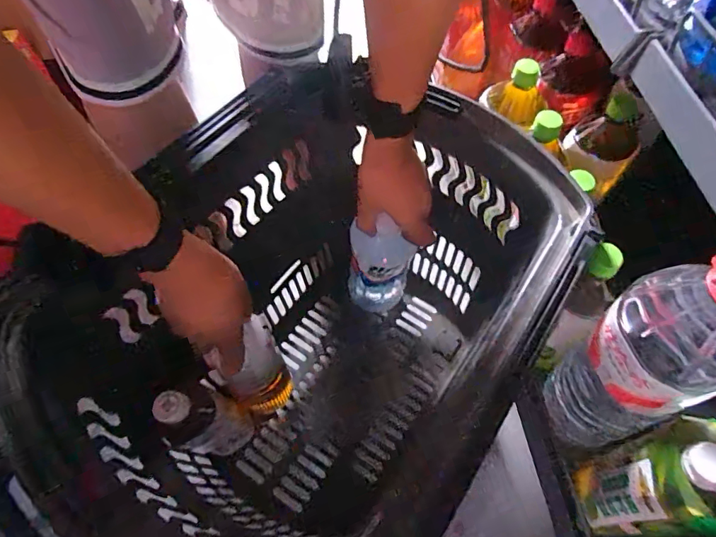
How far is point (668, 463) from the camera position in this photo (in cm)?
31.7

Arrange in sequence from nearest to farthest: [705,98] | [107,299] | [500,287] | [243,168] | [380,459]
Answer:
[705,98], [107,299], [243,168], [500,287], [380,459]

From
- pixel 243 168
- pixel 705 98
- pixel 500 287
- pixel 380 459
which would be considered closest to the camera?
pixel 705 98

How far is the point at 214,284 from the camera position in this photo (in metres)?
0.416

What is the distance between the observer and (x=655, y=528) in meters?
0.356

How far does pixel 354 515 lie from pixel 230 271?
0.379 metres

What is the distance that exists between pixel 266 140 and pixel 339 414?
0.391 meters

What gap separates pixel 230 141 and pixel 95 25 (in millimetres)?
137

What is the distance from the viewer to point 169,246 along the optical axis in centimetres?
47.1

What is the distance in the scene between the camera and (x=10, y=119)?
25.4 cm

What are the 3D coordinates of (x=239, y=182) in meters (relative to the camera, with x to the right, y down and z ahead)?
(-0.124, -0.093, 0.528)

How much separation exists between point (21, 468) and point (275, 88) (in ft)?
1.279

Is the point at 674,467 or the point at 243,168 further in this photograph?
the point at 243,168

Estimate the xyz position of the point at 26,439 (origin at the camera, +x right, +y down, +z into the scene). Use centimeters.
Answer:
(-22.3, 11.6, 35.2)

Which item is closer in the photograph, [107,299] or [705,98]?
[705,98]

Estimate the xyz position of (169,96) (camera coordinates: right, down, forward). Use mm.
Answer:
(-217, -201, 585)

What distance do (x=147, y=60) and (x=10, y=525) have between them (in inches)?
14.91

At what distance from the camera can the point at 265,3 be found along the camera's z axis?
1.674 ft

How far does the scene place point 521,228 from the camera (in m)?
0.514

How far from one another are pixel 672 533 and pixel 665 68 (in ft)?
1.175

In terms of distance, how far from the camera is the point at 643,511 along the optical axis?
0.352m

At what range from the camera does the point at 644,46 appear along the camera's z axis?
0.333m

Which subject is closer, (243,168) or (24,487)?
(24,487)
